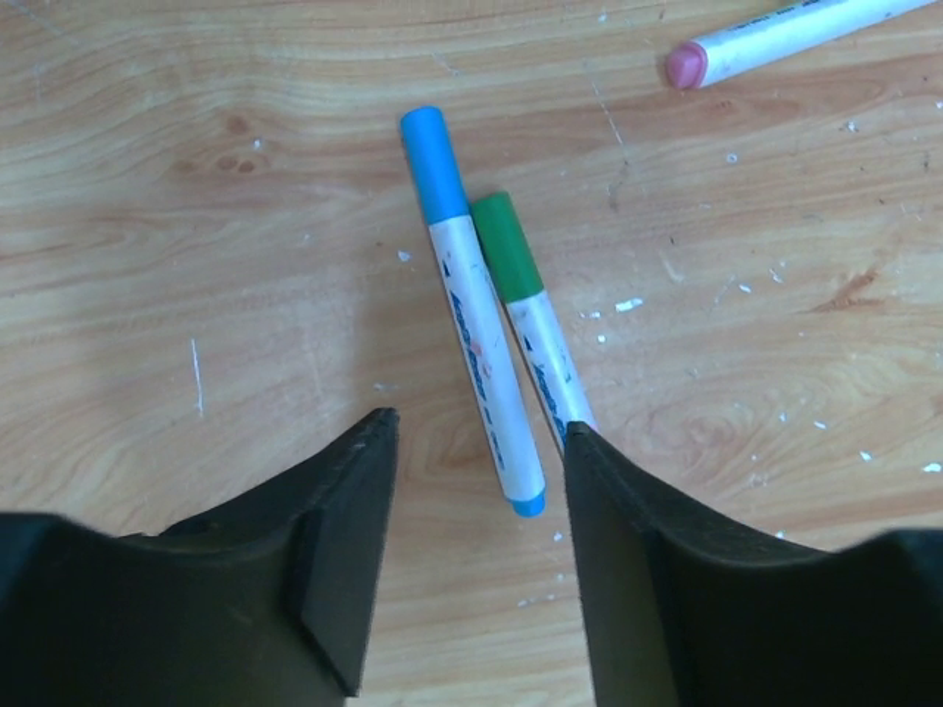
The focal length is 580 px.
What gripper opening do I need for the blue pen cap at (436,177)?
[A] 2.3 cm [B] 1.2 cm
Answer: [B] 1.2 cm
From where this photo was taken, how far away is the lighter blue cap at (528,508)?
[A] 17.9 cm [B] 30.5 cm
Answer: [A] 17.9 cm
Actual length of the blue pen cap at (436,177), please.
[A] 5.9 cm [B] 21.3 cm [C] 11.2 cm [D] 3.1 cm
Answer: [D] 3.1 cm
